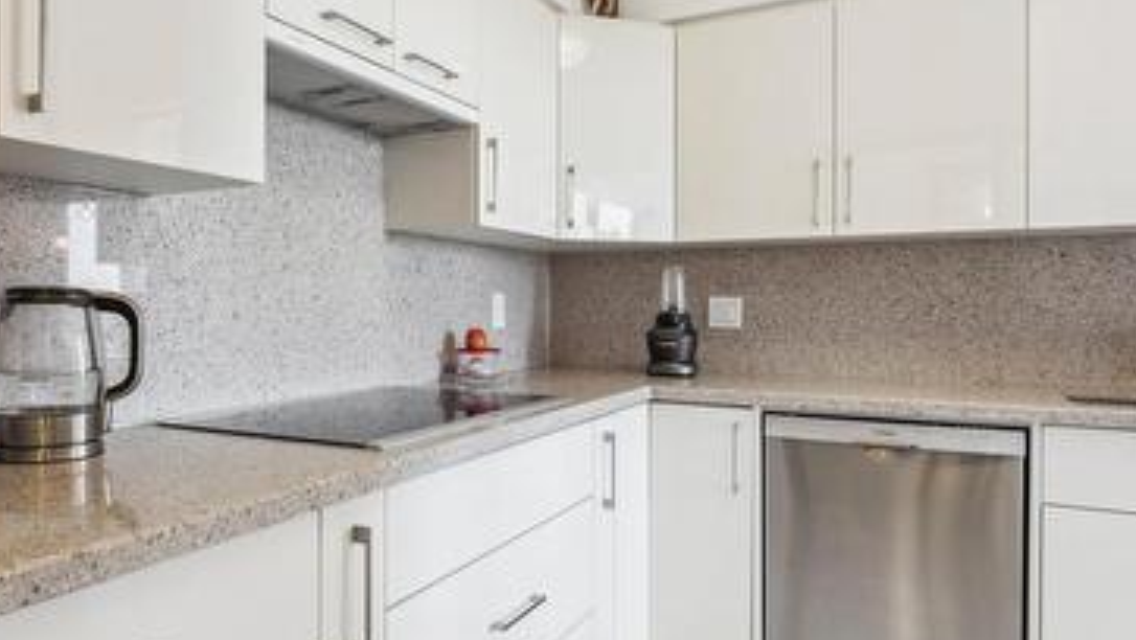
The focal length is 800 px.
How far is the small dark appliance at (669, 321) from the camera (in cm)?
260.7
